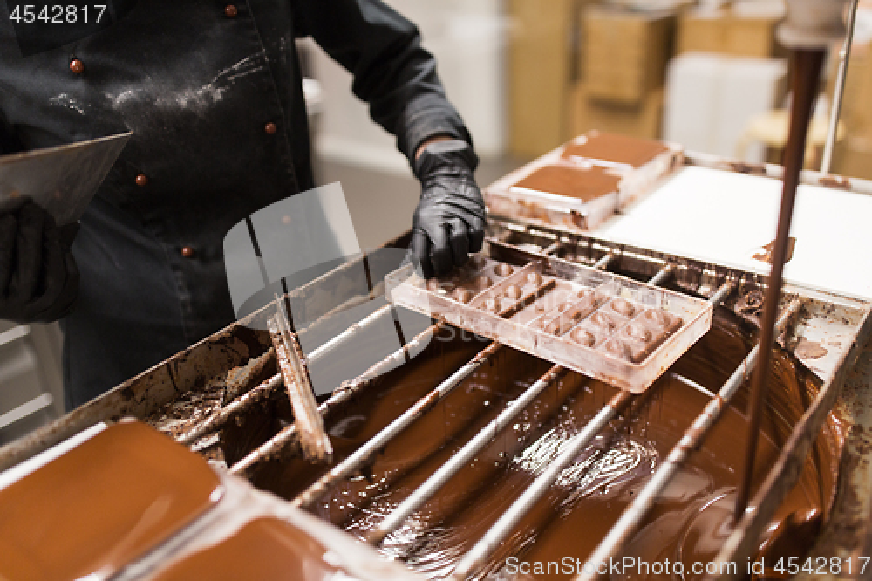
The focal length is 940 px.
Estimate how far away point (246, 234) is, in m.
0.88
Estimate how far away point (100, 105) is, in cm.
82.0
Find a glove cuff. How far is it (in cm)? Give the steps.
Position in the image: (445, 159)
Edge pixels: (412, 166), (475, 154)
Apparent size = √((475 − 412)² + (166 − 154)²) = 64 px
Actual size ≈ 6.4 cm
Distance from the camera = focal length × actual size / apparent size = 940 × 6.4 / 64 = 94.0 cm
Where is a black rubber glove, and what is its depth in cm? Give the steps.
Position in the image: (447, 208)
Edge pixels: (440, 274), (452, 140)
Apparent size = √((452 − 440)² + (274 − 140)²) = 135 px
Actual size ≈ 12.4 cm
Distance from the camera = focal length × actual size / apparent size = 940 × 12.4 / 135 = 86.3 cm
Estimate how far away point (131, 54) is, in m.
0.82
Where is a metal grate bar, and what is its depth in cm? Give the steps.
Position in the image: (551, 471)
Edge pixels: (461, 576), (726, 283)
Apparent size = √((726 − 461)² + (576 − 283)²) = 395 px
Actual size ≈ 24.9 cm
Distance from the camera = focal length × actual size / apparent size = 940 × 24.9 / 395 = 59.3 cm
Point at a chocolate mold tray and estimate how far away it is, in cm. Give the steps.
Position in the image: (564, 316)
Edge pixels: (386, 281), (703, 334)
Apparent size = √((703 − 386)² + (334 − 281)²) = 321 px
Actual size ≈ 25.9 cm
Distance from the camera = focal length × actual size / apparent size = 940 × 25.9 / 321 = 75.8 cm
